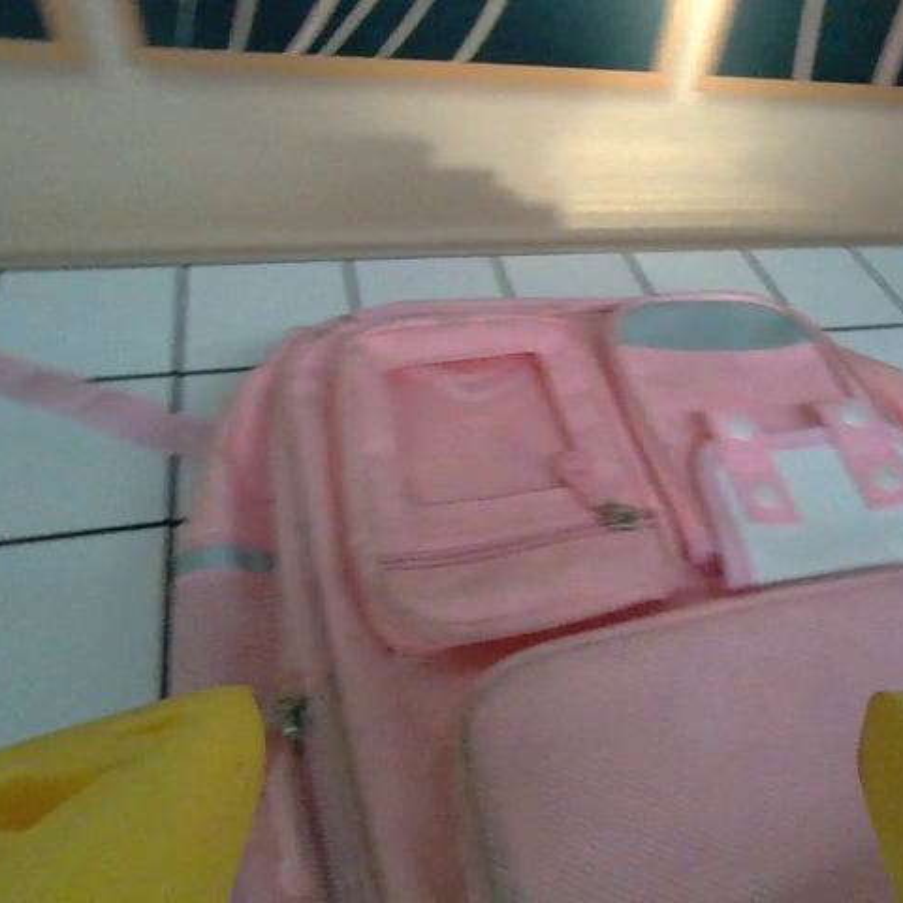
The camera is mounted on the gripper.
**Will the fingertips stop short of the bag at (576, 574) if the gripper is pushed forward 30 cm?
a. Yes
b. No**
b

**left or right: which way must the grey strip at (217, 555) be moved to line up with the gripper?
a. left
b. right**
b

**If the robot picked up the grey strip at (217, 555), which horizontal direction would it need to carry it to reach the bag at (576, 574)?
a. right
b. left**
a

